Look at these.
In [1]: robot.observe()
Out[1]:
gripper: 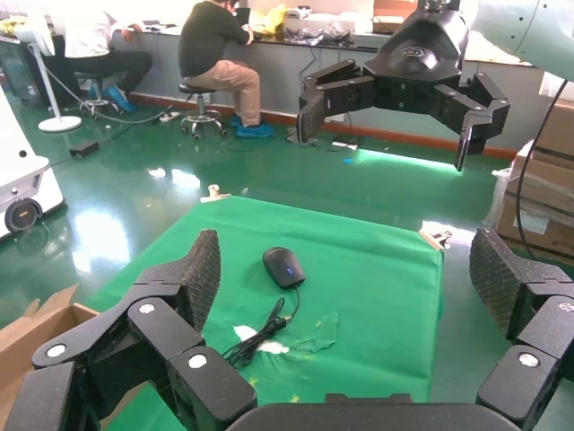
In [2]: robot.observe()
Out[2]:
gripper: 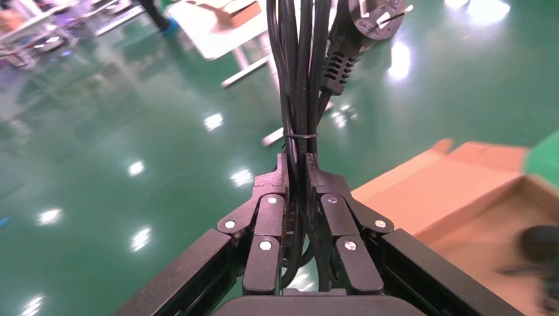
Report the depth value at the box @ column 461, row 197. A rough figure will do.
0.4 meters
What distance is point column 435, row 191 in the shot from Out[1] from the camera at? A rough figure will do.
2.4 meters
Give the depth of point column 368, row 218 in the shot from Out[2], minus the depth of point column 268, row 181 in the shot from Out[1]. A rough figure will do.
-2.5 meters
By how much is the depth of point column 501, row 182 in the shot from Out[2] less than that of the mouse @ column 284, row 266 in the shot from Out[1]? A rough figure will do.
0.3 meters
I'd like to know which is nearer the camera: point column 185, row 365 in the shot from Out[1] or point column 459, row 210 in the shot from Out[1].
point column 185, row 365 in the shot from Out[1]
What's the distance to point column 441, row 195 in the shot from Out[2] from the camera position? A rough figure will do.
0.4 meters
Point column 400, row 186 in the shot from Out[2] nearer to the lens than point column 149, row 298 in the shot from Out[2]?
no
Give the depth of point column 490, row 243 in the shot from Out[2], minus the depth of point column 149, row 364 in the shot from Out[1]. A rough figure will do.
0.3 meters
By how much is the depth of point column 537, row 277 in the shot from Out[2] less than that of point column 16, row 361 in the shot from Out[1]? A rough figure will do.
0.2 meters
